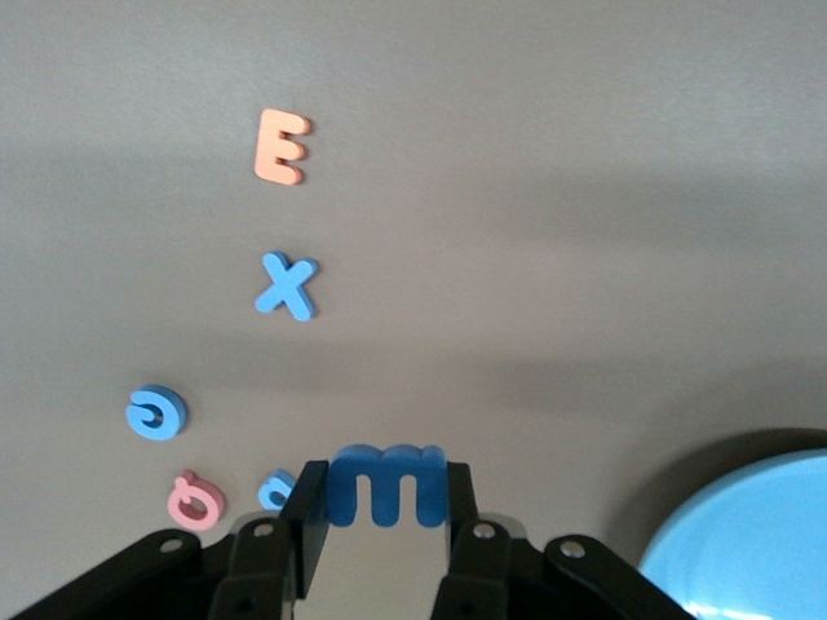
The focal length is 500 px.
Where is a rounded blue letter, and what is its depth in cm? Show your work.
Location: (157, 413)
Endpoints: (129, 399), (182, 426)
Span in the image = √((182 - 129)² + (426 - 399)²) = 59 px
True span ≈ 3.4 cm
Depth = focal length · true span / span in the image = 500 · 3.4 / 59 = 28.8 cm
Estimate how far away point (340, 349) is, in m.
0.270
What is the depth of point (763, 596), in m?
0.290
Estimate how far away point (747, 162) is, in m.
0.223
